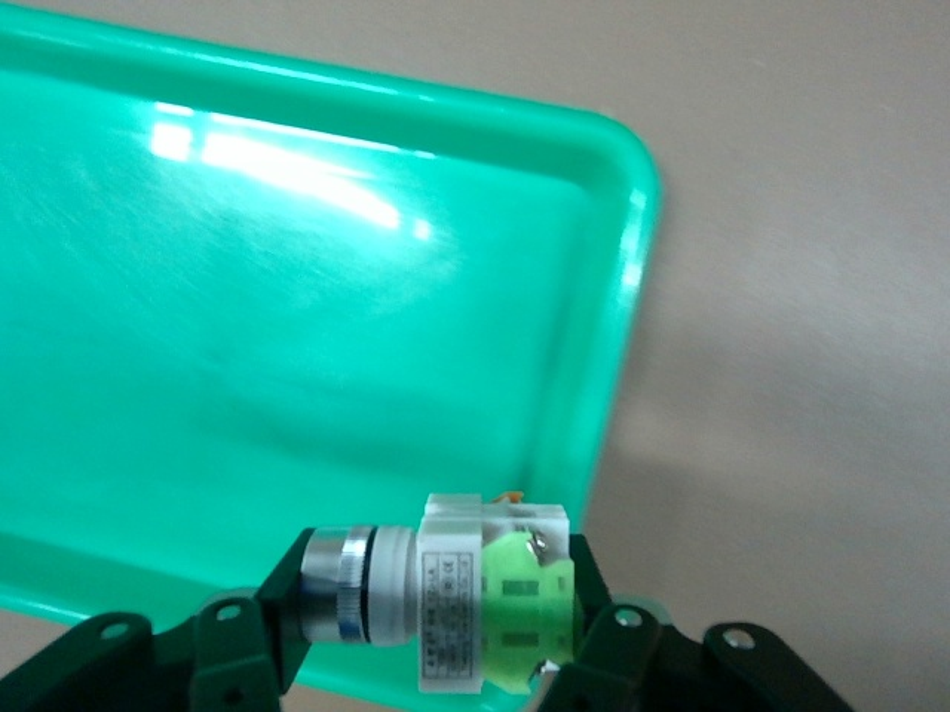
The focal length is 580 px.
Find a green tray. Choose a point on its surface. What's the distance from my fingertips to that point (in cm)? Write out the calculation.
Where the fingertips would meet: at (443, 579), depth ≈ 16.4 cm
Green tray: at (308, 292), depth ≈ 24.3 cm
Forward = object depth − fingertip depth = 24.3 − 16.4 = 7.9 cm
Right of the fingertips ≈ -6.2 cm
Down from the fingertips ≈ -9.2 cm
Straight-line distance = √(forward² + right² + down²) = √(7.9² + (-6.2)² + (-9.2)²) = 13.6 cm
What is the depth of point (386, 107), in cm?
21.1
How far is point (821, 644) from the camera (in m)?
0.25
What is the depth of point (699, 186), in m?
0.22
